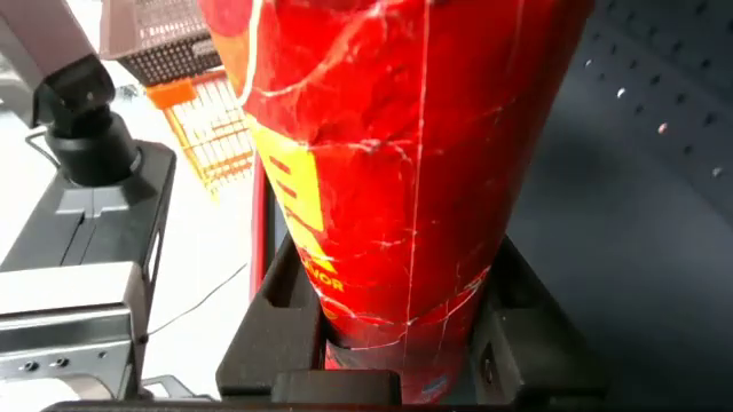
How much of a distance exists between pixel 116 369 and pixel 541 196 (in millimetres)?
398

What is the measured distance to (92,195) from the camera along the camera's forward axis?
0.446 meters

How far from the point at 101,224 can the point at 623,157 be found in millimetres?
526

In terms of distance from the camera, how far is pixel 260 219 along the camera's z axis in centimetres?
26.8

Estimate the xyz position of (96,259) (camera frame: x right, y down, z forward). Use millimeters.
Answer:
(-289, 58, 400)

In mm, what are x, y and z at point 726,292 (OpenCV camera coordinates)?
(202, 49, 207)

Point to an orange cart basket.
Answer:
(212, 126)

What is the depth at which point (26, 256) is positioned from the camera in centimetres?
39.1

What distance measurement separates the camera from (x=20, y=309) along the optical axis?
13.80 inches

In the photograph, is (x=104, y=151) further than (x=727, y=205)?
Yes

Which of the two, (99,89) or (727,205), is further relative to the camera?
(99,89)

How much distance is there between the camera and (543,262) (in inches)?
9.19

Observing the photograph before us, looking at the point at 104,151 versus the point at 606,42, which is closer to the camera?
the point at 606,42

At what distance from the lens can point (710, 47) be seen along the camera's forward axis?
0.723 ft

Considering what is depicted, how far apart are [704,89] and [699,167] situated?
47 mm

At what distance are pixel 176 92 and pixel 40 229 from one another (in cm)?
35.7

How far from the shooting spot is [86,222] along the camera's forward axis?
430mm

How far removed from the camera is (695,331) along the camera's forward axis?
0.197m
